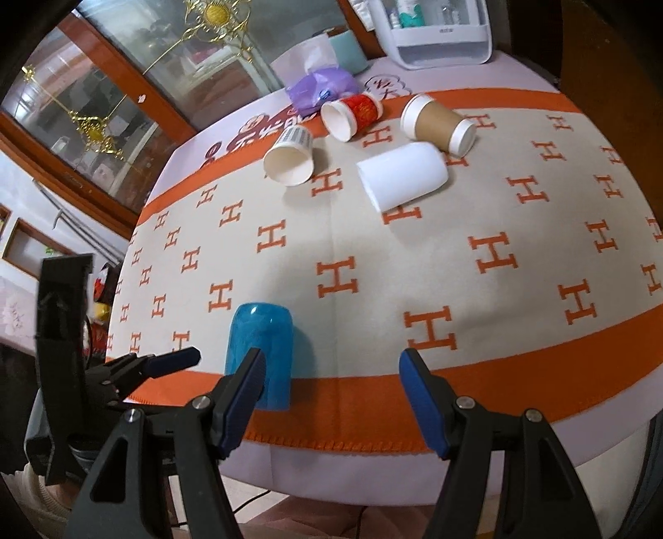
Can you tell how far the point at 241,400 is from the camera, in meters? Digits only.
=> 0.086
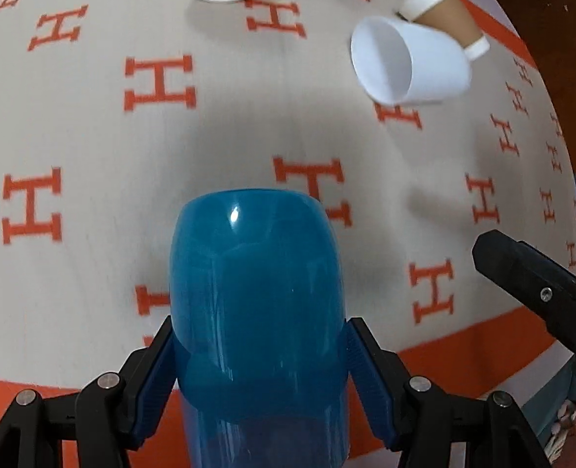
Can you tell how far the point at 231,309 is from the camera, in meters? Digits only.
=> 0.081
